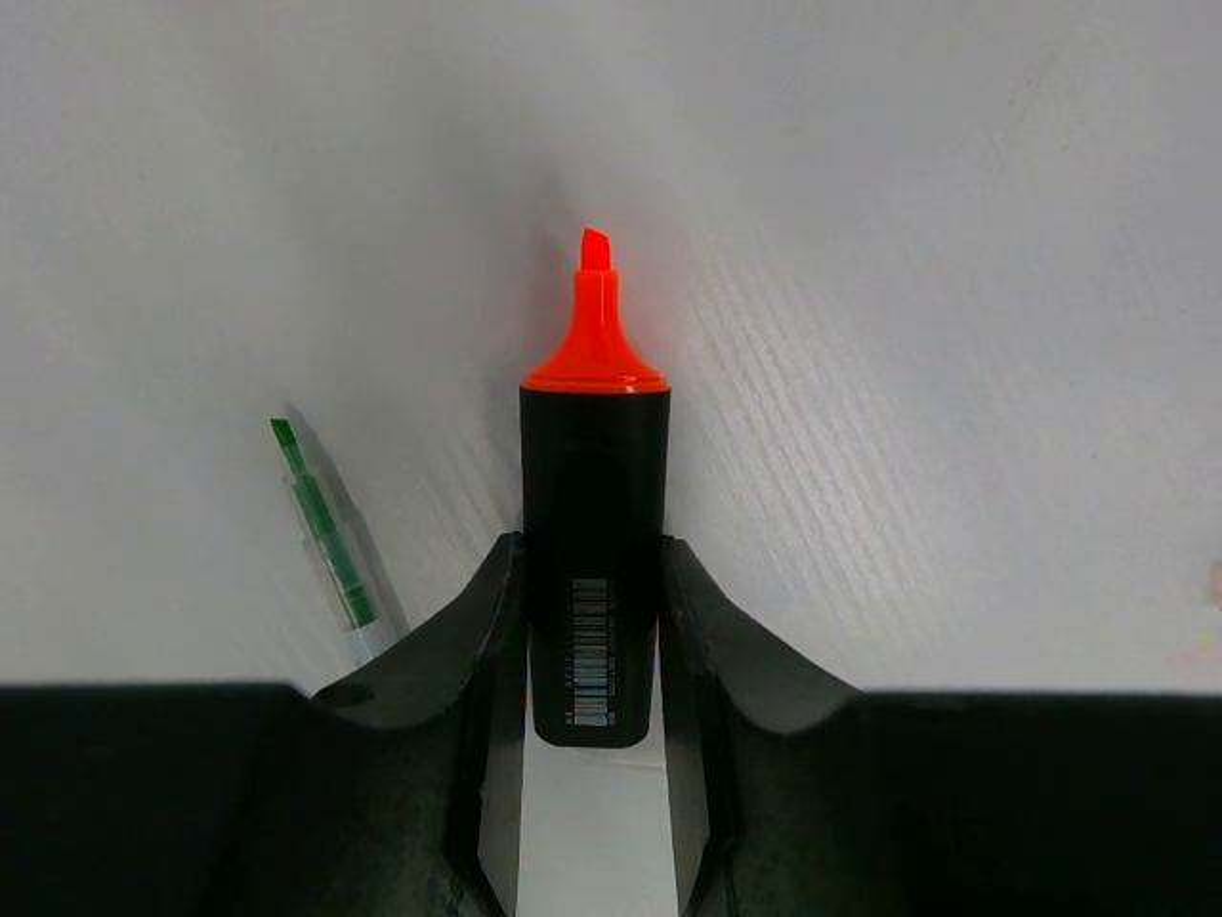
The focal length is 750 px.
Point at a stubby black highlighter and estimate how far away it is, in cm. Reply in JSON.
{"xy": [596, 402], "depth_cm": 12.9}
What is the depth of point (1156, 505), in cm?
15.0
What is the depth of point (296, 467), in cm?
14.9
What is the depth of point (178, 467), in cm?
15.4
